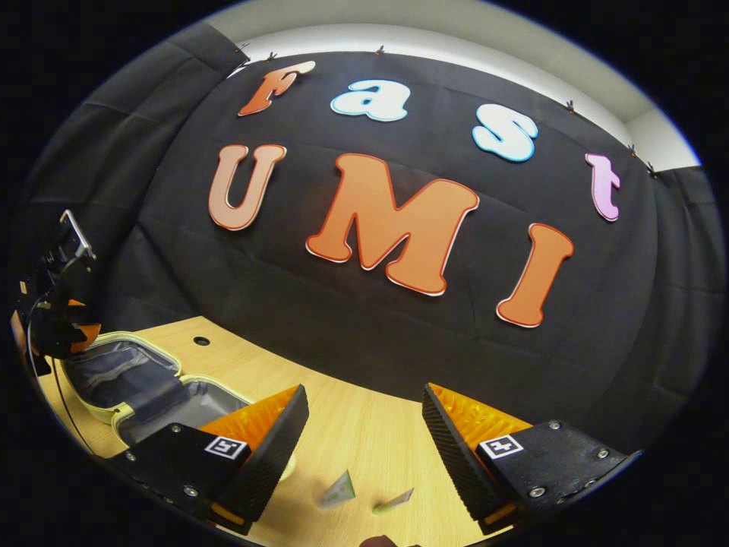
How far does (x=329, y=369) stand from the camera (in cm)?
66.9

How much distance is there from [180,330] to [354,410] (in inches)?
23.11

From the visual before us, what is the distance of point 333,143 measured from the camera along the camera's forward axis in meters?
0.583

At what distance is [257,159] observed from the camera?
62.0 cm

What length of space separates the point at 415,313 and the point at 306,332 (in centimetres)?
30.7

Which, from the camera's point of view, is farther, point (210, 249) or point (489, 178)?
point (210, 249)

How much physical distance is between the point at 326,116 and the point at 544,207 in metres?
0.677

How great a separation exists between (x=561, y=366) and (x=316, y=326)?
77.6 cm

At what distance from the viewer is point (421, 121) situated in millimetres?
541

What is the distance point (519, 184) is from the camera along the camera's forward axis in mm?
504

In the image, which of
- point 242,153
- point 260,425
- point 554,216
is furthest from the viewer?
point 242,153

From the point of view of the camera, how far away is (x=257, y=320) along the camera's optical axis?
682 millimetres

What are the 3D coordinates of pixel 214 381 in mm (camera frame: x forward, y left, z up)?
(376, 299, -240)

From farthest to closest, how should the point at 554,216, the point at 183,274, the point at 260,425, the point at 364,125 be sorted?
1. the point at 183,274
2. the point at 364,125
3. the point at 554,216
4. the point at 260,425

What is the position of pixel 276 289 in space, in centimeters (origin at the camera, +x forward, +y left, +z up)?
(65.1, 24.4, -4.8)

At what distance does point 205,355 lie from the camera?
1.759ft

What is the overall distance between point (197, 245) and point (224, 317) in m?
0.296

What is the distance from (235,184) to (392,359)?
0.761m

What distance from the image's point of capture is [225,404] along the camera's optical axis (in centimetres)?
36.1

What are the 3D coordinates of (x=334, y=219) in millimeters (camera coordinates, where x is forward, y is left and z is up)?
(594, 74, 154)

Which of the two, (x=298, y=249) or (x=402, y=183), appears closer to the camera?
(x=402, y=183)

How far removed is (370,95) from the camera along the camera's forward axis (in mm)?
562

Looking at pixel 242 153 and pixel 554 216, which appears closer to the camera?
pixel 554 216
